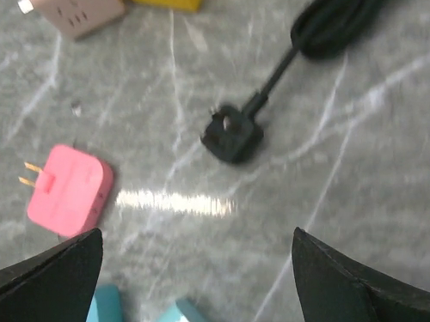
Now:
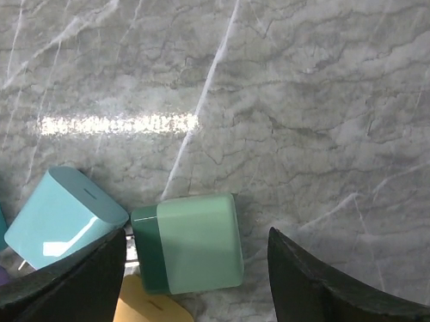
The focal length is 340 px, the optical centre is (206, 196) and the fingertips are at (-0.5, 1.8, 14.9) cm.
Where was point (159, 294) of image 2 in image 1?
out of view
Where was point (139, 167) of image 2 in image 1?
[233, 305]
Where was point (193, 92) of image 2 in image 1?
[280, 259]
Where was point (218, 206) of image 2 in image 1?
out of view
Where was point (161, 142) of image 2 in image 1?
[252, 289]
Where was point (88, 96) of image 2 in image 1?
[203, 249]
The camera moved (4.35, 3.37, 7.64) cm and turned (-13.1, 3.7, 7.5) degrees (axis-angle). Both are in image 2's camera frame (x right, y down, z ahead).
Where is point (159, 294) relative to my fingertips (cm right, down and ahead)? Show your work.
Match in image 1: out of view, so can't triangulate
Depth by eye ≈ 15.1 cm
Right of the camera = (x - centre x) × depth / focal length = (159 - 206) × 15.1 / 340 = -2.1 cm
Down from the camera = (y - centre y) × depth / focal length = (294 - 196) × 15.1 / 340 = 4.4 cm
From the fingertips = (right, down, depth) - fingertips = (-2.1, 4.4, 15.1) - (-0.5, 1.8, 14.9) = (-1.6, 2.6, 0.2) cm
Between the fingers? maybe
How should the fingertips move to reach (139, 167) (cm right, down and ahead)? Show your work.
Match in image 1: (233, 305)
Lens distortion: small
Without the rotation = (233, 305) rotated by (13.1, -3.7, -7.5) degrees = (219, 221)
Shift in x = 219 - 139 = 80 px
Pixels from centre = 219 - 206 = 13 px
Depth = (focal length × move right - pixels from centre × move ahead) / shift = (340 × 4.35 - 13 × 7.64) / 80 = (1479 - 99.32) / 80 = 1379.68 / 80 = 17.2 cm
Right of the camera = (x - centre x) × depth / focal length = (139 - 206) × 17.2 / 340 = -3.4 cm
Down from the camera = (y - centre y) × depth / focal length = (167 - 196) × 17.2 / 340 = -1.5 cm
From the fingertips = (right, down, depth) - fingertips = (-3.4, -1.5, 17.2) - (-0.5, 1.8, 14.9) = (-2.9, -3.3, 2.3) cm
Between the fingers? no
